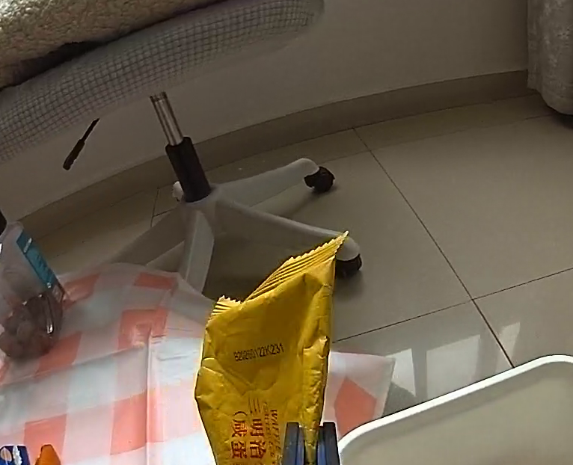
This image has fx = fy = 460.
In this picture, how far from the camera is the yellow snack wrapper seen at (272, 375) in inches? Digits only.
5.4

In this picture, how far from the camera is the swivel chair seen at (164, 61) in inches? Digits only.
18.5

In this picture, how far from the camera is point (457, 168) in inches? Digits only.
40.8

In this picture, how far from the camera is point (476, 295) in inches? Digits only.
27.9

